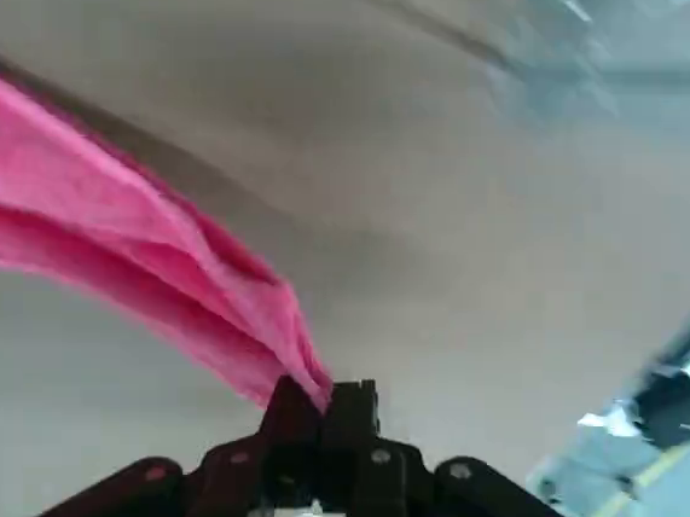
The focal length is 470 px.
### If you stretched a string from the surface at (649, 232) straight to the surface at (474, 315), how long would it be? I need it in metres.
Roughly 0.108 m.

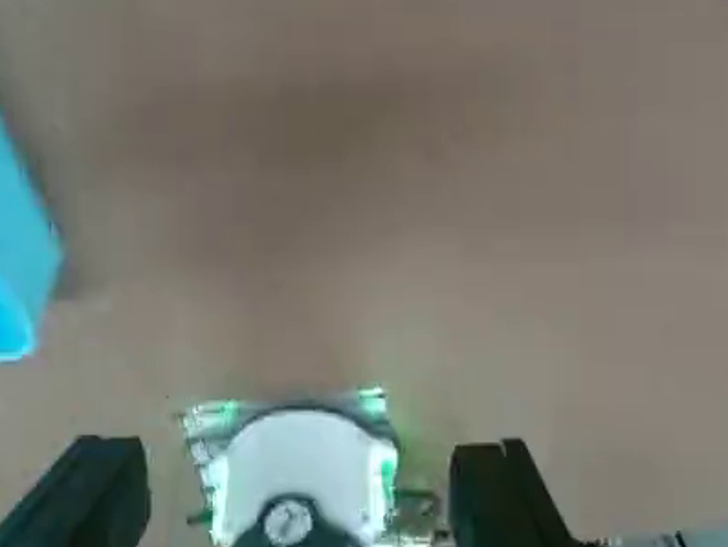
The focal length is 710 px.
### If you stretched a string from the surface at (165, 290) straight to the surface at (376, 122), how long would it be? I need it in metres.
Roughly 0.231 m.

